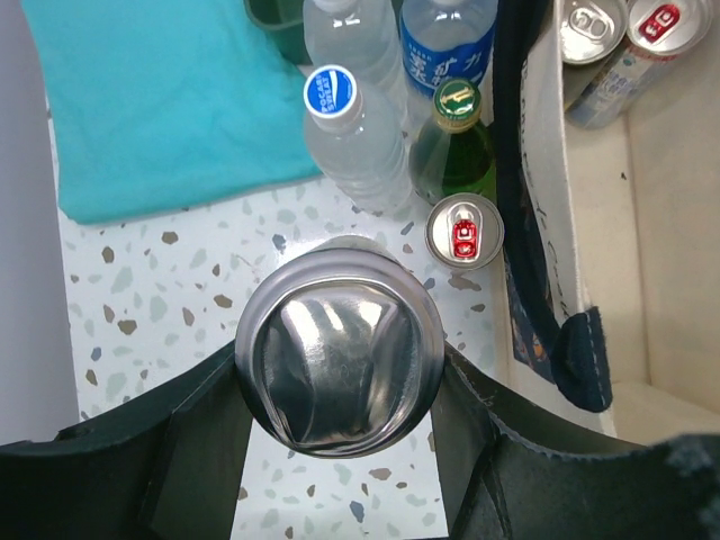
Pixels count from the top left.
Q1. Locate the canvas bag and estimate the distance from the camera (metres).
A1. (676, 248), 0.35 m

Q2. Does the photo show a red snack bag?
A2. nope

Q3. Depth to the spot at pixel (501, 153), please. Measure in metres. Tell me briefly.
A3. Maybe 0.30 m.

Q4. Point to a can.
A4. (338, 353)

